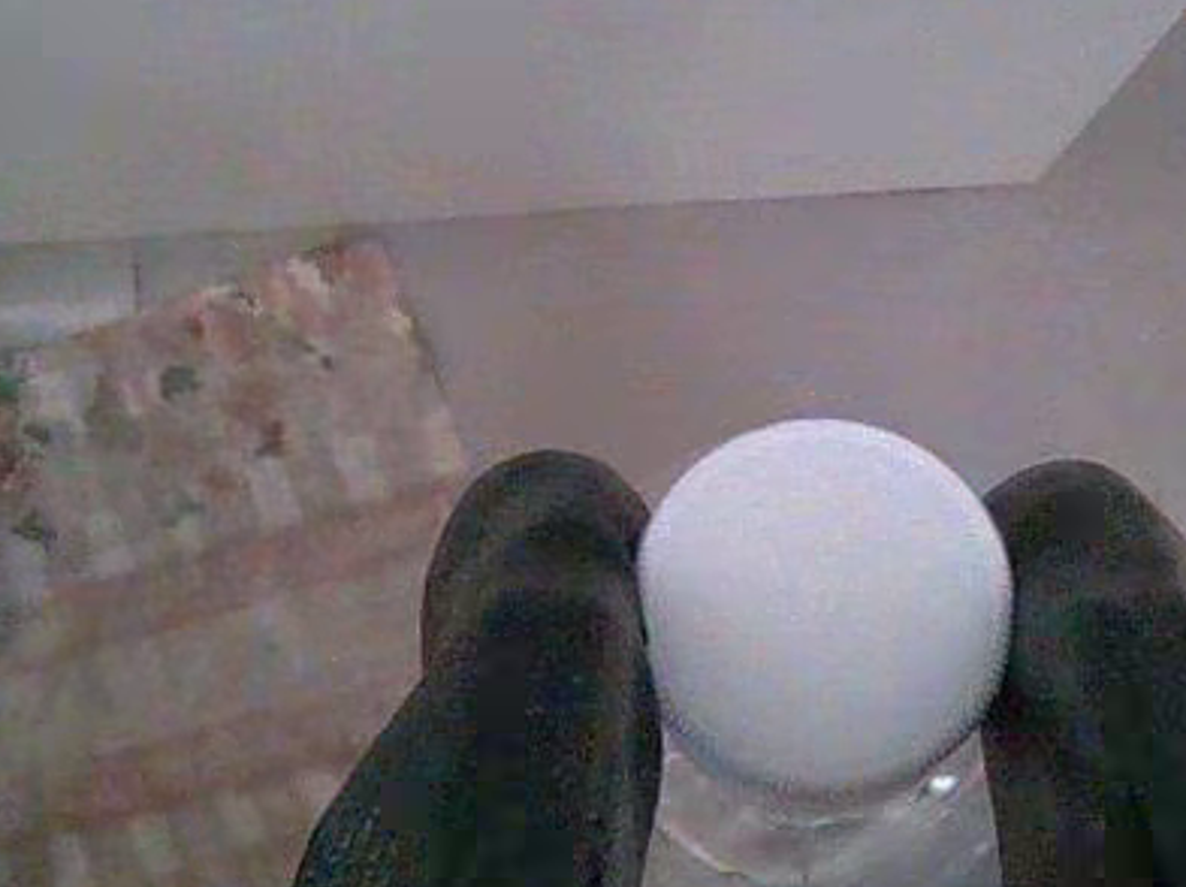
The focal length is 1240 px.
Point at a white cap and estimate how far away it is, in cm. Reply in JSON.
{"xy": [822, 565], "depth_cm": 8.4}
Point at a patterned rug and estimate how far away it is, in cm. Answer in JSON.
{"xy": [137, 538], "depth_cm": 66.4}
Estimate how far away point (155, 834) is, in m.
0.680
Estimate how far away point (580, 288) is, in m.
0.630
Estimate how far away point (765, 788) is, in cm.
8.3
